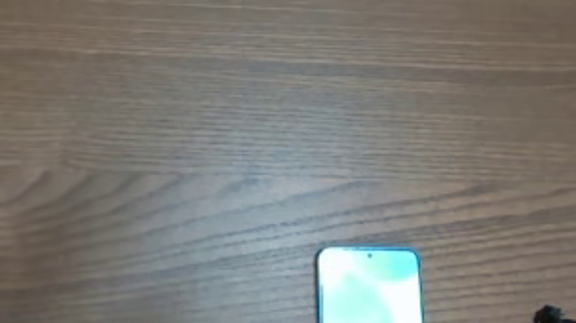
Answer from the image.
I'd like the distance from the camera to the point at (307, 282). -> 45 centimeters
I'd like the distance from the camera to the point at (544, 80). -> 52 centimeters
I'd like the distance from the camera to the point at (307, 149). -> 47 centimeters
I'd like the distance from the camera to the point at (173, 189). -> 44 centimeters
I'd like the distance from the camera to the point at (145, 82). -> 45 centimeters
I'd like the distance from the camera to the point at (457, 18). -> 52 centimeters
